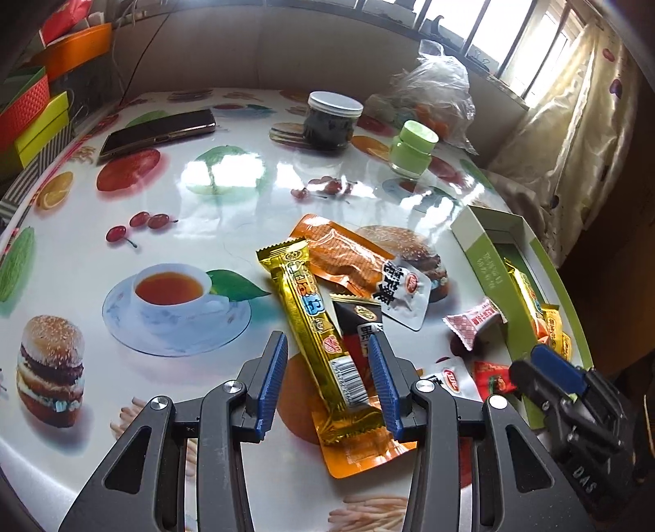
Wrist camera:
Tell me if the fruit-print table at (x=229, y=192) is farther away than the green-lidded jar at (x=411, y=147). Answer yes or no.

no

Estimate the distance between the camera and the point at (x=200, y=235). Roughly is fine. Answer in a sentence.

The distance between the lens and the point at (x=200, y=235) is 7 inches.

Give the depth of the point at (x=268, y=142) relative to the camera. Roughly is fine. Answer in a sentence.

The camera is separated from the point at (x=268, y=142) by 11 inches.

How far away does the long gold stick packet at (x=310, y=310) sit from the point where this was shot? Roughly is fine. Answer in a sentence.

From the viewpoint of this photo, the long gold stick packet at (x=310, y=310) is 5 inches away.

Can you estimate how far the phone at (x=160, y=131) is from the point at (x=166, y=386)? Roughly is fine. Answer in a sentence.

The Euclidean distance from the point at (x=166, y=386) to the phone at (x=160, y=131) measures 12 inches.

